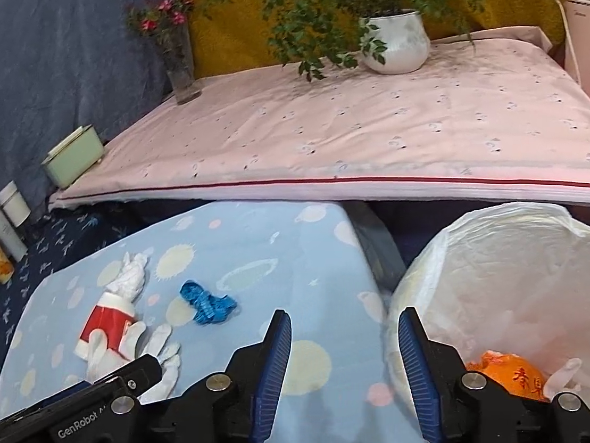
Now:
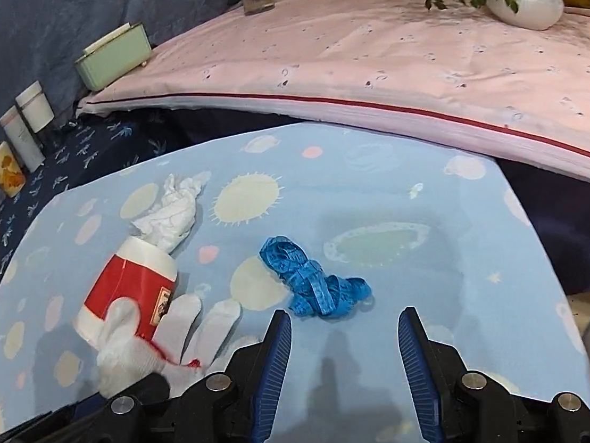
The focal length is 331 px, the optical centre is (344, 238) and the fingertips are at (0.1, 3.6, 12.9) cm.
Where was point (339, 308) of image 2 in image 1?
[217, 314]
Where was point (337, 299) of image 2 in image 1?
[215, 308]
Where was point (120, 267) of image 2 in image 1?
[100, 312]
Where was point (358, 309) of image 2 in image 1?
[232, 315]
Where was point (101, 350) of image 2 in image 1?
[90, 362]
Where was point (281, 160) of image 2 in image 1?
[195, 232]
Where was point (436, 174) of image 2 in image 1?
[289, 223]
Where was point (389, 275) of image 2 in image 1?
[251, 292]
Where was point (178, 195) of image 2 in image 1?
[132, 265]
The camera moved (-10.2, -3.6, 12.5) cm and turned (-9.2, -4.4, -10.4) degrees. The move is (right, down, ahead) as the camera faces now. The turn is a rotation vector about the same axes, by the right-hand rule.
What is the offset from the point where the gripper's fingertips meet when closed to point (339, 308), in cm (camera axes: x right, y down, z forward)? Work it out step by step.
Same point in image 1: (217, 314)
Lens distortion: too large to triangulate
Estimated depth ≈ 18.1 cm
Right of the camera = (x - centre x) × depth / focal length = (339 - 344) × 18.1 / 331 = -0.3 cm
Down from the camera = (y - centre y) × depth / focal length = (308 - 238) × 18.1 / 331 = 3.8 cm
From the fingertips = (right, down, depth) - fingertips = (-0.3, 3.8, 18.1) - (0.1, 3.6, 12.9) = (-0.4, 0.2, 5.2) cm
Between the fingers? no
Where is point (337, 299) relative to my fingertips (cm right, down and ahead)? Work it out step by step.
Same point in image 1: (215, 308)
Lens distortion: too large to triangulate
Estimated depth ≈ 18.1 cm
Right of the camera = (x - centre x) × depth / focal length = (337 - 344) × 18.1 / 331 = -0.4 cm
Down from the camera = (y - centre y) × depth / focal length = (299 - 238) × 18.1 / 331 = 3.3 cm
From the fingertips = (right, down, depth) - fingertips = (-0.4, 3.3, 18.1) - (0.1, 3.6, 12.9) = (-0.5, -0.3, 5.2) cm
Between the fingers? no
